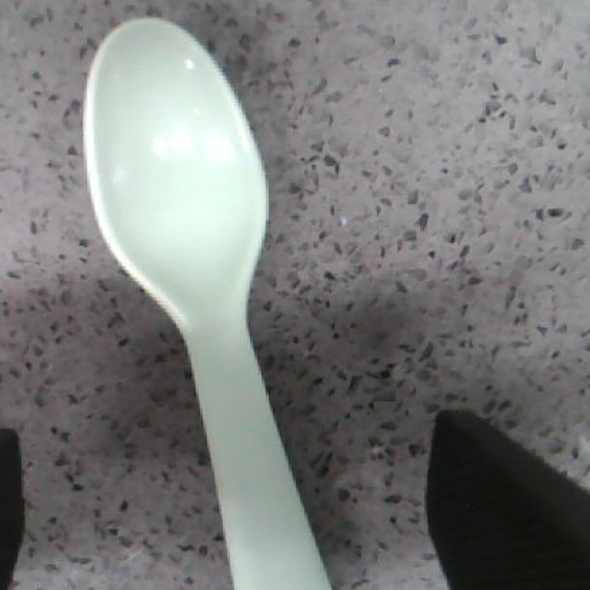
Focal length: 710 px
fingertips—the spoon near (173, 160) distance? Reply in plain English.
The straight-line distance between the gripper tips and the spoon near (173, 160) is 0.057 metres.
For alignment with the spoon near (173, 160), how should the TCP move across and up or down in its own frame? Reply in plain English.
The sideways and vertical offset from the gripper's axis to the spoon near (173, 160) is 0.009 metres left and 0.045 metres up.
